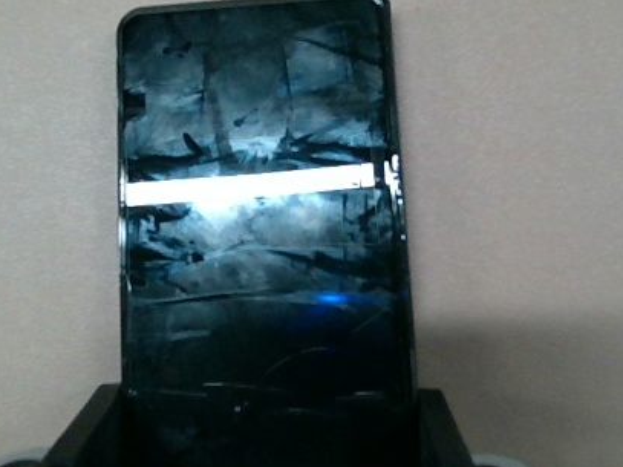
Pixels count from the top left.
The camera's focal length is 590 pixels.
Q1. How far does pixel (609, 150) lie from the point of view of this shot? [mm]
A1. Approximately 158 millimetres.

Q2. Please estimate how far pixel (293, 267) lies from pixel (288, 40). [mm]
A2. Around 57 millimetres.

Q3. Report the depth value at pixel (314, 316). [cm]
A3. Depth: 14.4 centimetres.

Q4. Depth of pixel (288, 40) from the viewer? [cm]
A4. About 14.6 centimetres.

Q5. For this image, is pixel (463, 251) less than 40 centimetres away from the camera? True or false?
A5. True

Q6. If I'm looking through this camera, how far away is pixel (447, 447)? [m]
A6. Somewhere near 0.126 metres.

